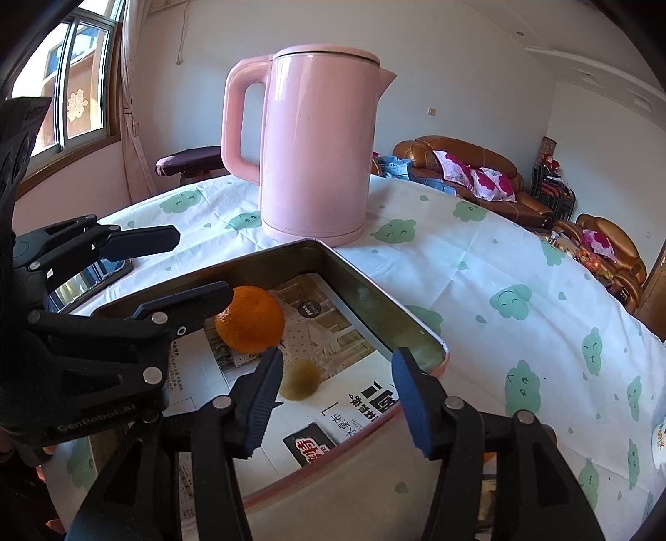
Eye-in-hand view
sensor-to-surface at (x=210, y=169) distance (millimeters) = 1544
depth at the surface at (x=129, y=218) (millimeters) = 266
depth offset the surface at (x=135, y=158) relative to the surface at (x=484, y=344) (millimeters) = 1161
range to the surface at (x=348, y=242) (millimeters) = 306
the surface at (x=348, y=242) to the surface at (x=135, y=158) straight line (millimeters) = 2143
